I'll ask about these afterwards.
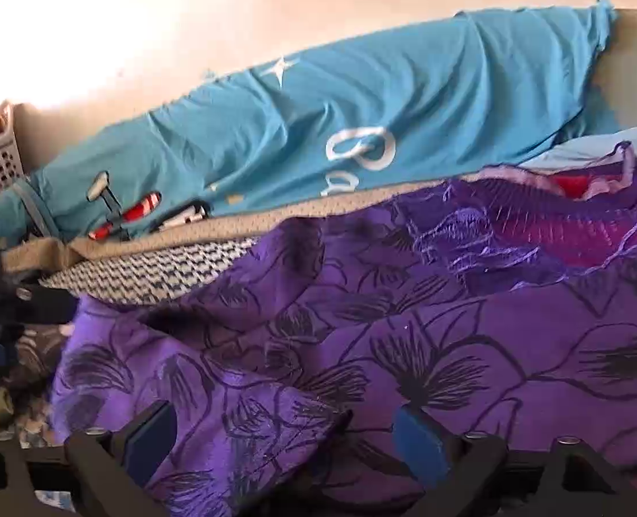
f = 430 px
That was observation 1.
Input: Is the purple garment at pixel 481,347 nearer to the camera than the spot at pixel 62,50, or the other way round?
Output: The purple garment at pixel 481,347.
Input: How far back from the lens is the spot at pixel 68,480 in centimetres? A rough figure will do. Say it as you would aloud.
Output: Seven centimetres.
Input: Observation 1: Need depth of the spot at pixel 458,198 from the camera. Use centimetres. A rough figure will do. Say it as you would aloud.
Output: Thirty-one centimetres.
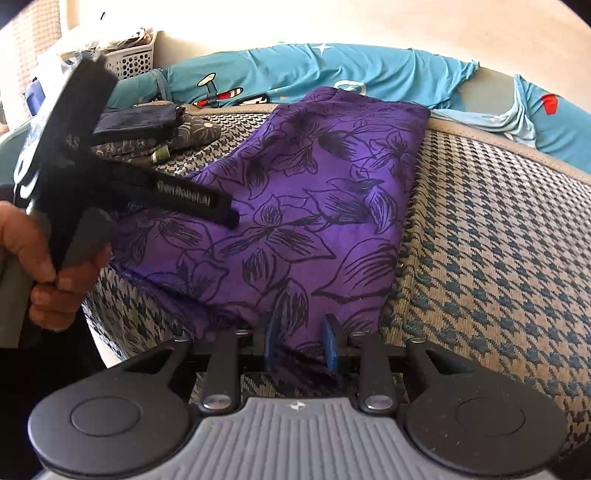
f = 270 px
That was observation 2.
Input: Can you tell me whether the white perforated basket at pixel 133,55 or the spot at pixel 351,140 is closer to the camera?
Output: The spot at pixel 351,140.
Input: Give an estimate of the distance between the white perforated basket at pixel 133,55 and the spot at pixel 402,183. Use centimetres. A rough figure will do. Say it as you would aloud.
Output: Ninety-two centimetres.
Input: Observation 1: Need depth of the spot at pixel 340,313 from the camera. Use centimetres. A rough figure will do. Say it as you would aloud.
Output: Twenty-five centimetres.
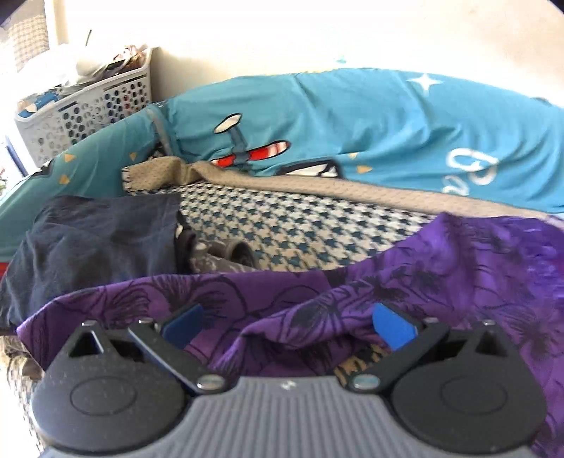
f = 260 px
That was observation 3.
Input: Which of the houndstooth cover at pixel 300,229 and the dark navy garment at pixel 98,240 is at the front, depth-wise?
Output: The dark navy garment.
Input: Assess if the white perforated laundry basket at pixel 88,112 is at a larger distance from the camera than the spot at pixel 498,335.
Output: Yes.
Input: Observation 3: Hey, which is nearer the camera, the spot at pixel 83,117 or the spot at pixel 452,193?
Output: The spot at pixel 452,193.
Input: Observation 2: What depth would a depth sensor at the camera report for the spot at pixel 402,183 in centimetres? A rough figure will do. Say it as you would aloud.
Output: Twenty-seven centimetres.
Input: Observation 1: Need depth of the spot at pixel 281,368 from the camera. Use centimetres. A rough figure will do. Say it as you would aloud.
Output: Twenty-two centimetres.
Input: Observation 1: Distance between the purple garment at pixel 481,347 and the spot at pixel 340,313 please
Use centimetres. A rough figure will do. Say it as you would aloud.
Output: Nine centimetres.
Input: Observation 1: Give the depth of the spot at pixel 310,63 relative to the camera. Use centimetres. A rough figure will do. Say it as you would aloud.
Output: Forty-two centimetres.
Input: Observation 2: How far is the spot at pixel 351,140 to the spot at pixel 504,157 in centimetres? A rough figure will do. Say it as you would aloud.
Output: Thirty-one centimetres.
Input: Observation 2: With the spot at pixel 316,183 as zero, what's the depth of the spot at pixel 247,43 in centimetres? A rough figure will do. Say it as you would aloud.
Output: Thirty-one centimetres.
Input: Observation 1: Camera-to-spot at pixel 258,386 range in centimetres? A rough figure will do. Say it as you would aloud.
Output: Twenty centimetres.
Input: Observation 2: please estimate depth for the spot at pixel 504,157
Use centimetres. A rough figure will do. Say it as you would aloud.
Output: Thirty-seven centimetres.
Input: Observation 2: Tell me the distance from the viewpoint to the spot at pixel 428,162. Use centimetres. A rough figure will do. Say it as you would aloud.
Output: Thirty-five centimetres.
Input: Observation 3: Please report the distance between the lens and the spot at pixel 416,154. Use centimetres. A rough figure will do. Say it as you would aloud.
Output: Thirty-one centimetres.
